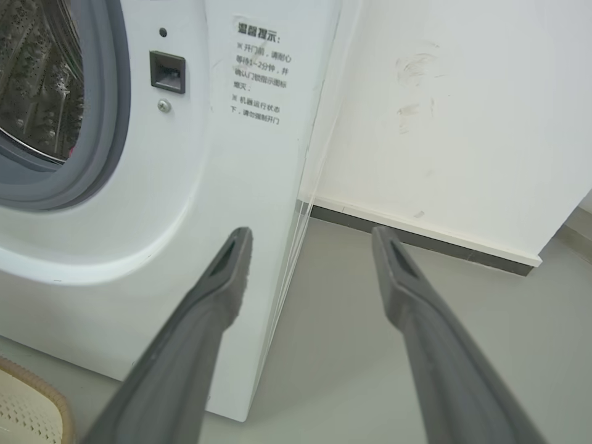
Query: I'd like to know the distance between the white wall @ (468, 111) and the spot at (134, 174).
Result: 719 millimeters
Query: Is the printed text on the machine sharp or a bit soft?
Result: The printed text looks a bit soft, though much of it can still be made out.
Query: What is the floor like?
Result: The floor is smooth, plain and grey.
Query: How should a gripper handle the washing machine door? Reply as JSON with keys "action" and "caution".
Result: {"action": "grip the door by its rim and swing it gently on its hinge", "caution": "do not force it or pull on the latch"}
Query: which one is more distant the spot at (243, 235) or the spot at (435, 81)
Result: the spot at (435, 81)
